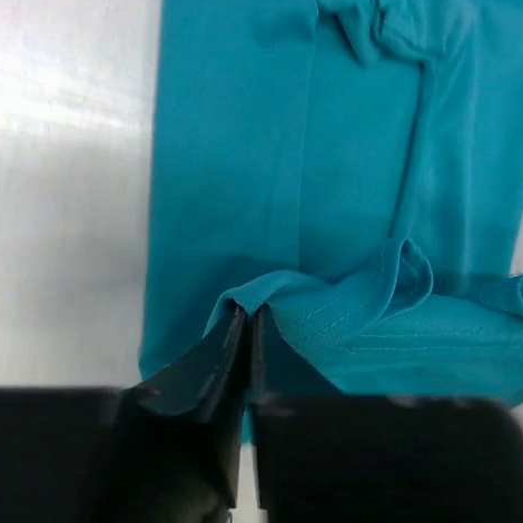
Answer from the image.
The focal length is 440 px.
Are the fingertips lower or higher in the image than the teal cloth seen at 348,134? Lower.
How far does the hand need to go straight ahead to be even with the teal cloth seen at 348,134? Around 12.0 cm.
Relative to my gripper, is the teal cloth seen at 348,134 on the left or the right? Right.
